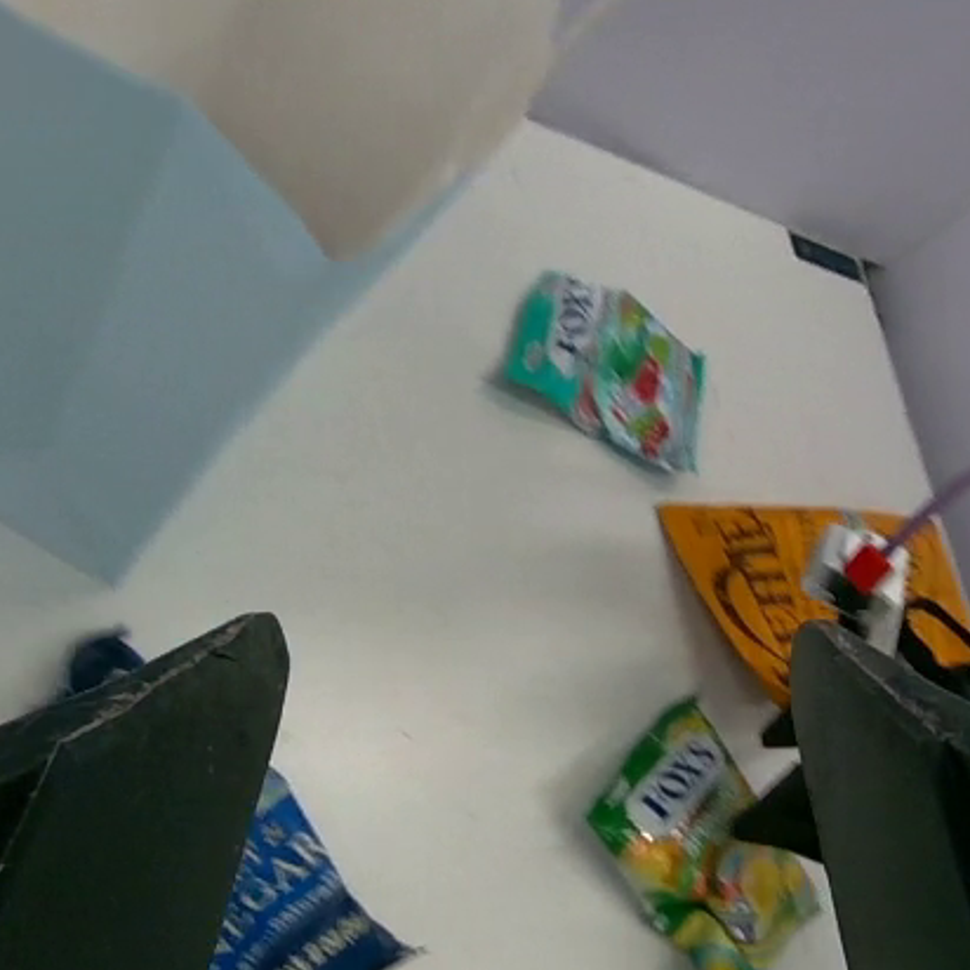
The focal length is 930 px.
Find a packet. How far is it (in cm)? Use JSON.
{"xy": [728, 900], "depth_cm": 51.9}
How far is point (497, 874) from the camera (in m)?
0.49
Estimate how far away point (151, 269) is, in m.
0.26
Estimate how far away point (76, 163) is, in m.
0.24
